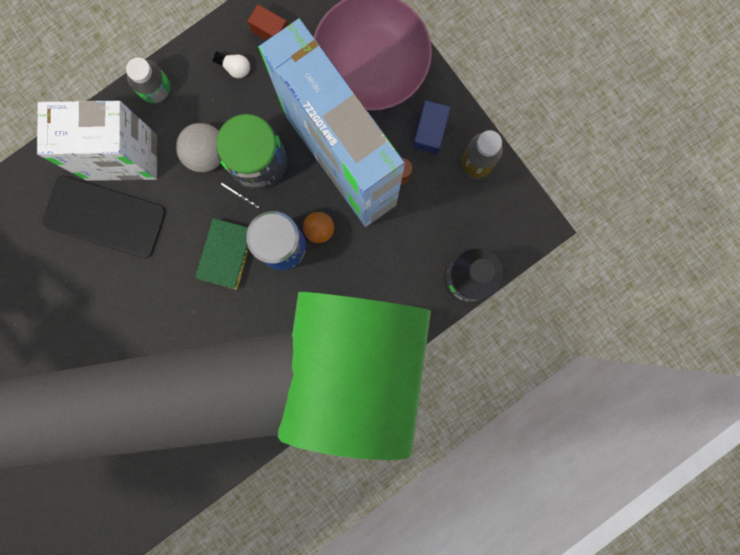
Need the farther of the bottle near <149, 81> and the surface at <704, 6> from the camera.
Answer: The surface at <704, 6> is the farther one.
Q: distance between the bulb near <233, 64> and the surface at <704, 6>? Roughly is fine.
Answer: Just about 1177 mm.
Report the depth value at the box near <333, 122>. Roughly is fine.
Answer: The camera is 843 mm from the box near <333, 122>.
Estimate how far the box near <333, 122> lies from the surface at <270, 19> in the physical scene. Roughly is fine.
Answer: They're about 338 mm apart.
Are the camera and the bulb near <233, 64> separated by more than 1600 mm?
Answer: No
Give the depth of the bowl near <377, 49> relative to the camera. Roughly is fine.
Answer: Around 1136 mm.
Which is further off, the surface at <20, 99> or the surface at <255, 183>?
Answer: It's the surface at <20, 99>.
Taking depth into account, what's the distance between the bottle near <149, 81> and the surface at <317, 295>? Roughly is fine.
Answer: Close to 717 mm.
